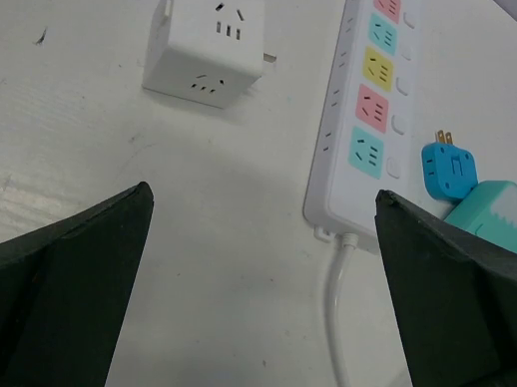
**Suppose the image is rotated so its left edge becomes the top edge. Would the strip be below or above the teal triangular socket?**
above

**If you had to nudge the teal triangular socket into the gripper's reach, which direction, left or right, in the camera frame would you nudge it?**
left

**To centre the strip, which direction would be productive to pan, right or left?**
right

**If a person has spotted the blue plug, is looking leftward in the picture the right advice for finding the white cube adapter?**
yes

**To separate the blue plug from the gripper, is it good advice to move the blue plug toward the camera image's right?**
yes

**Turn the image a quarter turn anticlockwise: which of the blue plug or the white cube adapter is then nearer the right-hand edge?**
the blue plug

